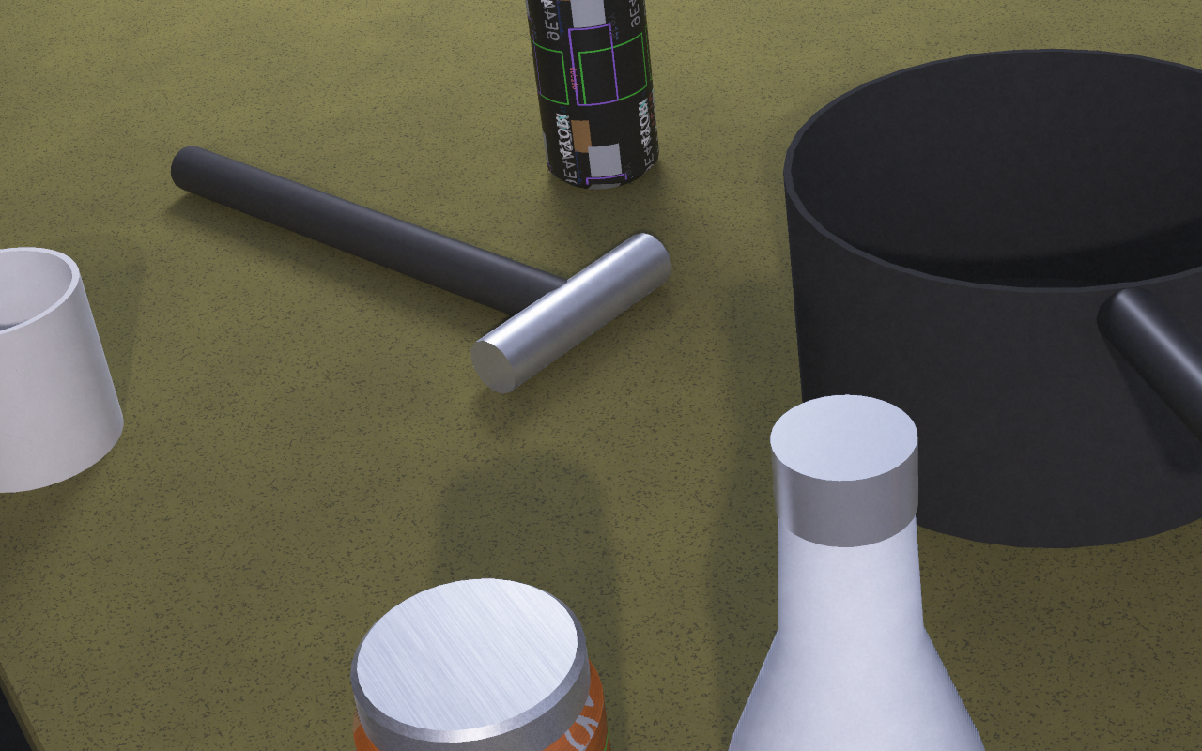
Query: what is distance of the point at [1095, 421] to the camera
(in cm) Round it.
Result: 66
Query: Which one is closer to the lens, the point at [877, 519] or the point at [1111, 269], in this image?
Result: point at [877, 519]
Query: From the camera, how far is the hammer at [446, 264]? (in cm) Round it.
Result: 88
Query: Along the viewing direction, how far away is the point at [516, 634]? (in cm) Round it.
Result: 47
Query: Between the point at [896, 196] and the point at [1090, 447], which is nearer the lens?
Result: point at [1090, 447]
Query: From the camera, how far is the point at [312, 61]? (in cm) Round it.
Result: 115
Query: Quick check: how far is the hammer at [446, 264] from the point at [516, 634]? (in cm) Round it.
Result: 43
